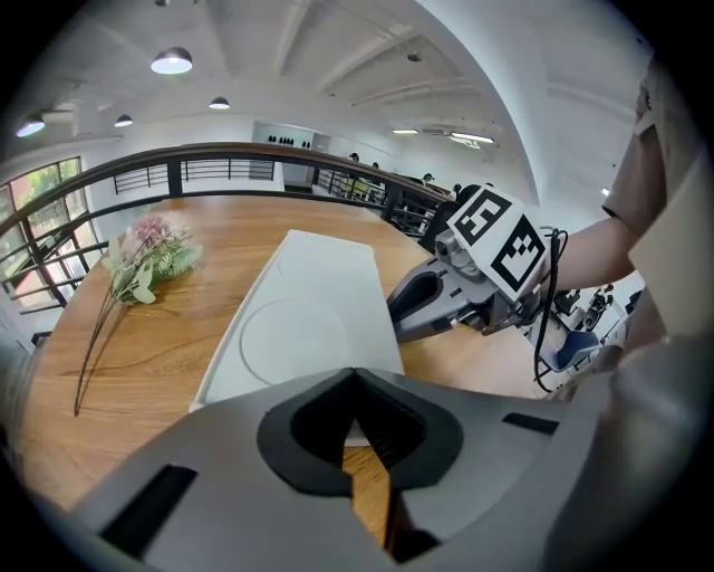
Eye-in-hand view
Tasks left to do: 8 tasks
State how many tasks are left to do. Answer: 8 tasks
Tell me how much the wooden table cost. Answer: Can't tell from the photo.
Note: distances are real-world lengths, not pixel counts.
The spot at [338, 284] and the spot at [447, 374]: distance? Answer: approximately 0.200 m
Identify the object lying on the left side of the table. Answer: It is a bunch of artificial-looking flowers with long dark stems.
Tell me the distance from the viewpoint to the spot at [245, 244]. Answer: approximately 0.328 m
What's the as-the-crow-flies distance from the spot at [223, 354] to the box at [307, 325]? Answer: approximately 0.067 m
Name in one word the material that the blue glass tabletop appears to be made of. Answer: Wood
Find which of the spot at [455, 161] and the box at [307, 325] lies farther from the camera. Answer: the spot at [455, 161]
